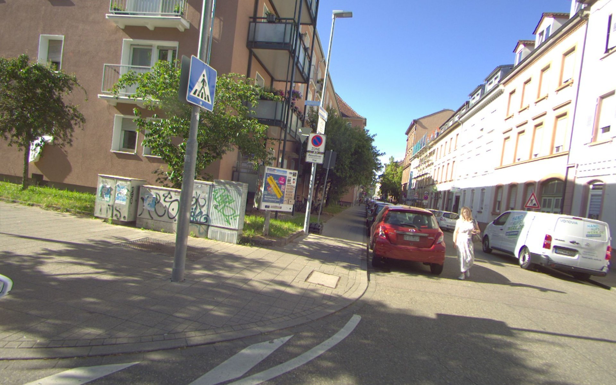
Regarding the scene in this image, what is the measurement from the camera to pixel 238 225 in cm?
739

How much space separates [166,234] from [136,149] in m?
5.92

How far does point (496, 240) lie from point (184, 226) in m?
11.7

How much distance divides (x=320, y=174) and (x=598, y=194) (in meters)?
15.1

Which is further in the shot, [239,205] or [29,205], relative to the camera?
[29,205]

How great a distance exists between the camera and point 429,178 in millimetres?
51120

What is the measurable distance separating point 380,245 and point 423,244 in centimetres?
97

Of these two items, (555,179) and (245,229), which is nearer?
(245,229)

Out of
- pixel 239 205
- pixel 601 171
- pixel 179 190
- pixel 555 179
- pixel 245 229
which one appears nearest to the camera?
pixel 239 205

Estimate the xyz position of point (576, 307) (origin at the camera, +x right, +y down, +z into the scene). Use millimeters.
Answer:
(5131, 1968, 6075)

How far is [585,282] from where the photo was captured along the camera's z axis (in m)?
9.90

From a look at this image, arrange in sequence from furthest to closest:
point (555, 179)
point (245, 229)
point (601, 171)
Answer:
point (555, 179), point (601, 171), point (245, 229)

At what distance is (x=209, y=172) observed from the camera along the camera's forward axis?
37.6ft

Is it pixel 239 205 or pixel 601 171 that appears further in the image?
pixel 601 171

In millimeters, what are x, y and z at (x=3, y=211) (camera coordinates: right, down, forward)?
(-7498, 239, 7765)

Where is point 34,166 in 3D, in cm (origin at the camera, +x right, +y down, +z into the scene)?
(-1109, -134, 1275)

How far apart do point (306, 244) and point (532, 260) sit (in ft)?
23.7

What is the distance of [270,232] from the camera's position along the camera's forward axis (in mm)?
8896

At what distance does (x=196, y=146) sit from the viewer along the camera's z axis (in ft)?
30.4

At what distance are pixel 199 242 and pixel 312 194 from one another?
81.1ft

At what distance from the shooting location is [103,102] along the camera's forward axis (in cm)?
1220

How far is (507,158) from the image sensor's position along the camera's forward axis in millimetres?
23296

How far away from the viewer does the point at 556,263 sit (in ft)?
30.7
